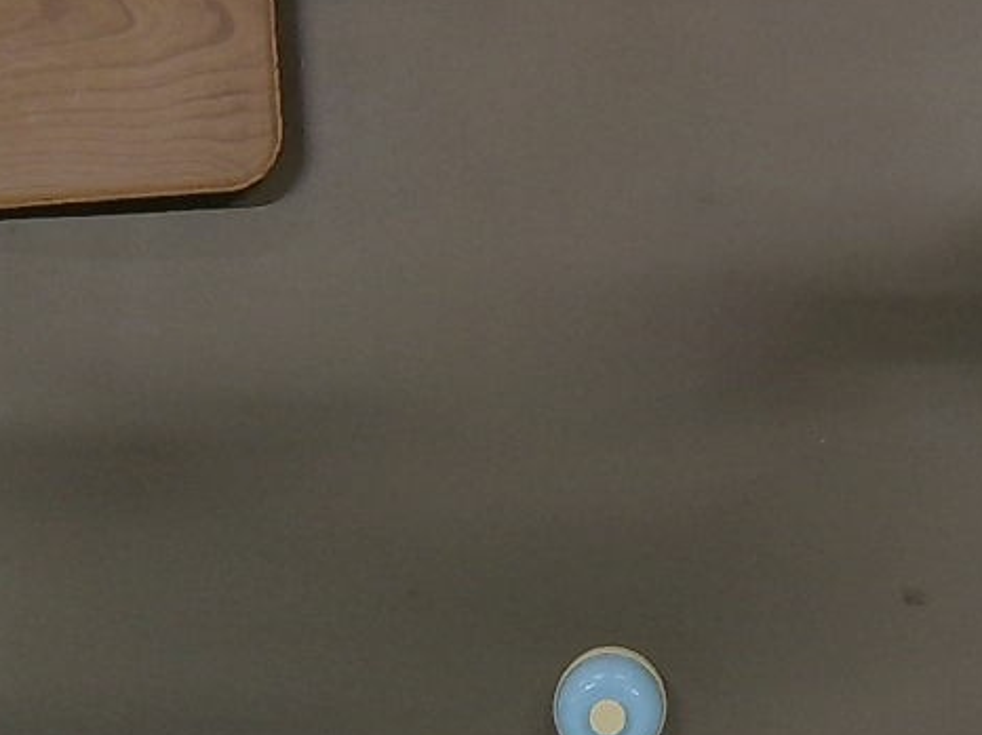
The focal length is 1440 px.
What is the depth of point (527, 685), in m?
0.834
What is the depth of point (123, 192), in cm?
84.7
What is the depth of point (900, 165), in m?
0.856
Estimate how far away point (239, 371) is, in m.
0.846
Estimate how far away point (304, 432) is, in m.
0.844
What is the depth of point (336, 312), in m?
0.849
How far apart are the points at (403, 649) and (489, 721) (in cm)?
6.5
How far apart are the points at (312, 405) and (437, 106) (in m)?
0.191
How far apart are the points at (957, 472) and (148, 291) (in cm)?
48.7
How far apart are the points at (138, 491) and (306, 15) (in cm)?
29.9
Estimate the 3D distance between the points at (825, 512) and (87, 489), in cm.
42.9
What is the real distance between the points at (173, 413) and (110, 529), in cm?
7.5
